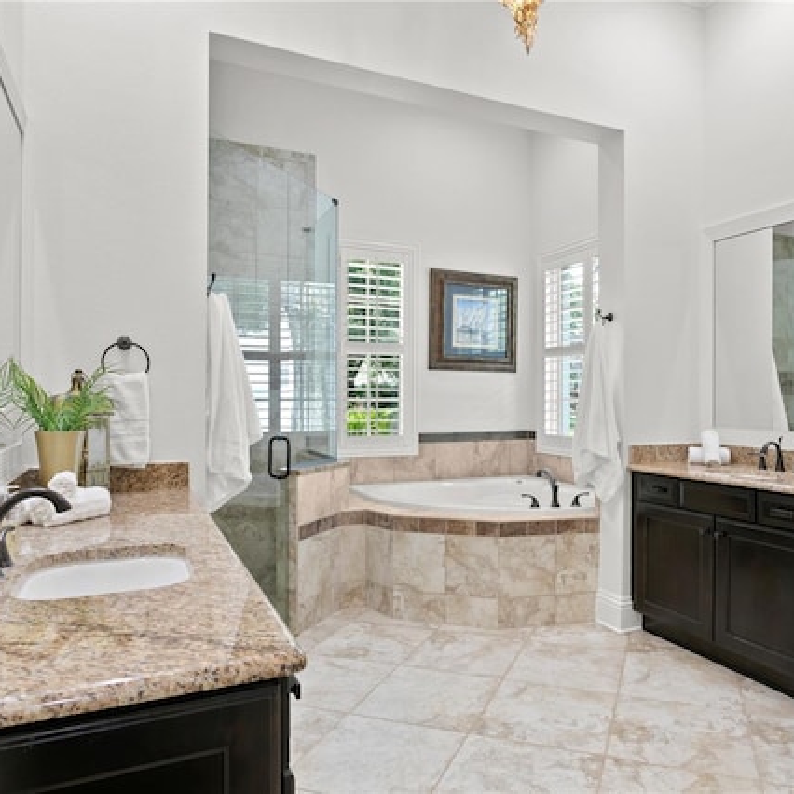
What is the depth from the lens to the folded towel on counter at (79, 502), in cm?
193.6
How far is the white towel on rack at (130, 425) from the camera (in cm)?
241.6
